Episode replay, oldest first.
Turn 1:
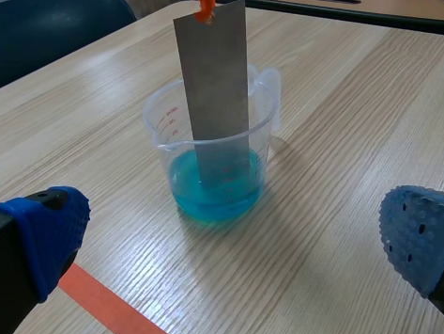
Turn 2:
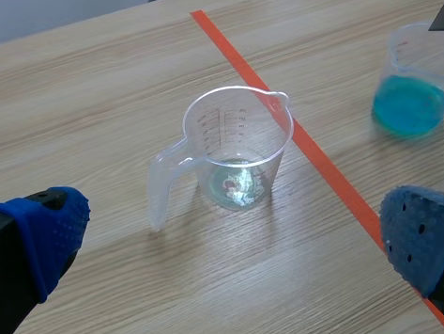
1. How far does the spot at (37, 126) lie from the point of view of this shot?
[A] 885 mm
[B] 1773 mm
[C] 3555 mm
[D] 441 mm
[D] 441 mm
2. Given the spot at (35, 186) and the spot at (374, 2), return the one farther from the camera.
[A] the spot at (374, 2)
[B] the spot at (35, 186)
[A] the spot at (374, 2)
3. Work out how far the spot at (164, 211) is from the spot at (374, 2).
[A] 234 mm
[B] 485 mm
[B] 485 mm
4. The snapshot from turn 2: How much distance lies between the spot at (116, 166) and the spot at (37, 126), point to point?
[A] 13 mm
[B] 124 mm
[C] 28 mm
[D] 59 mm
[B] 124 mm
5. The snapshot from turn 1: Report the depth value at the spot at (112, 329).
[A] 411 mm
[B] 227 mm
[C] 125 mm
[B] 227 mm
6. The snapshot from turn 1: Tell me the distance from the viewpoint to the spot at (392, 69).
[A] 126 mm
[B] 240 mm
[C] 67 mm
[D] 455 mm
[D] 455 mm
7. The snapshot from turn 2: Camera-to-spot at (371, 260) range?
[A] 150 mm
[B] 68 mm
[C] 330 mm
[C] 330 mm
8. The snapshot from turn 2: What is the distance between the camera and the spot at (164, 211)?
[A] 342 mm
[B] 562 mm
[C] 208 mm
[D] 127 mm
[A] 342 mm
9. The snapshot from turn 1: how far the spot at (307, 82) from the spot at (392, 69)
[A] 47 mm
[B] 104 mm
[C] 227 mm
[B] 104 mm
